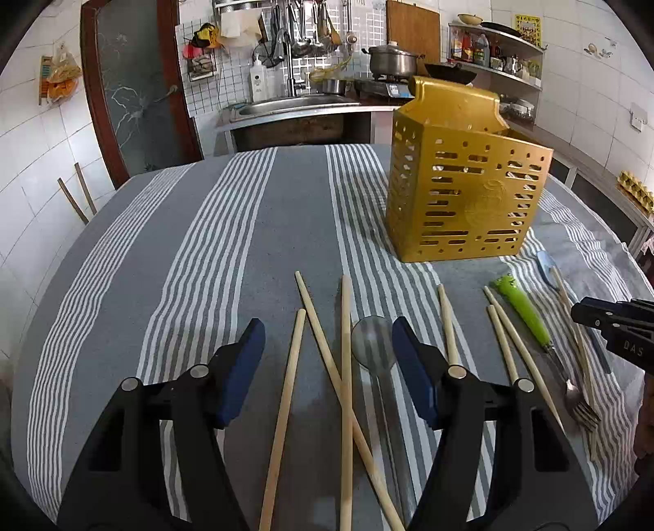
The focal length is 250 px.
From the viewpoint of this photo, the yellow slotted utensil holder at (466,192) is 18.3 centimetres away.
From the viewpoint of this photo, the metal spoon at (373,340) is 17.3 centimetres away.
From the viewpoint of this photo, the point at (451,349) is 16.0 centimetres away.
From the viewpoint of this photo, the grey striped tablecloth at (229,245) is 25.2 centimetres away.
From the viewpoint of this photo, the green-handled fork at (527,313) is 17.0 centimetres away.
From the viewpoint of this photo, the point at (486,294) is 19.6 centimetres away.
